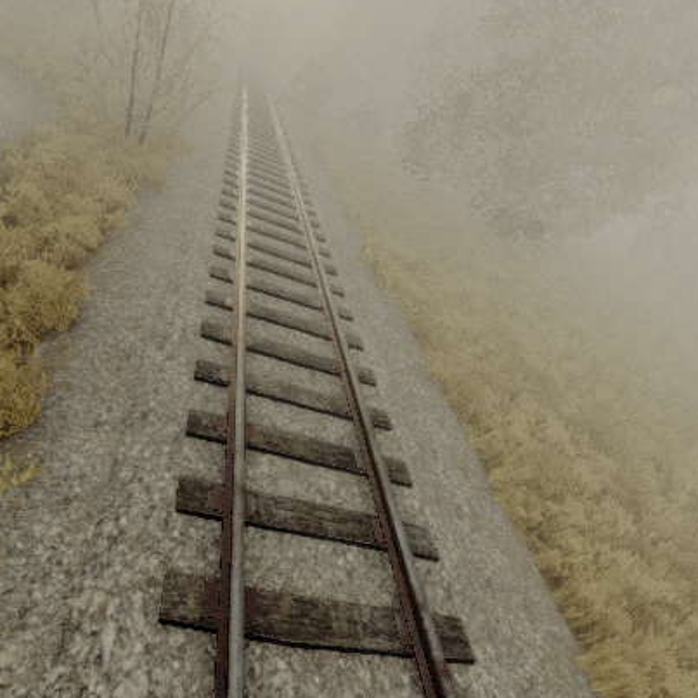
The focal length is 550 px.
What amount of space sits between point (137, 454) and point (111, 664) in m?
1.96

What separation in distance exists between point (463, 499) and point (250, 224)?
293 inches

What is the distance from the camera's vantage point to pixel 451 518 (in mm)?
6116

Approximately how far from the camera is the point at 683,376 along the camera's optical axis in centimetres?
1727

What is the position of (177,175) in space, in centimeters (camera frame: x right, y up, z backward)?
(-414, 413, -1324)

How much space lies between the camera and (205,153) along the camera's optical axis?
53.6 feet

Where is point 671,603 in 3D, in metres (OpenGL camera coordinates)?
(4.18, -3.33, -7.34)

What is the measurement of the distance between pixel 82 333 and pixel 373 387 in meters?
3.80

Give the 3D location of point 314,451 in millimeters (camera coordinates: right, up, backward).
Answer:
(-381, -1091, -5823)

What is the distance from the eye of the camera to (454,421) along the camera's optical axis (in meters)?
8.27

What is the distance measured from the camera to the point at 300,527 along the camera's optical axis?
15.7 ft

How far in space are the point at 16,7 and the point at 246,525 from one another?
109ft

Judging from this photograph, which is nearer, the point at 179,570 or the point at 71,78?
the point at 179,570

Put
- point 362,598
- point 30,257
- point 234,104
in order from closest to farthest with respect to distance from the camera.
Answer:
point 362,598, point 30,257, point 234,104

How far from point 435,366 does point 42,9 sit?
32.7 metres

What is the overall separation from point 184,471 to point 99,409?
1.19 meters

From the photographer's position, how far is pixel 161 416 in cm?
539

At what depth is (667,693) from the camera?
563cm

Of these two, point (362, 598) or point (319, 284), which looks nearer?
point (362, 598)

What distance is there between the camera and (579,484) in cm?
872

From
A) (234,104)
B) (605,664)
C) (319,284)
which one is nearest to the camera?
(605,664)

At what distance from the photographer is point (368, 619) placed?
4.26 m

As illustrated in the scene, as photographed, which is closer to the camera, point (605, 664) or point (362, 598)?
point (362, 598)
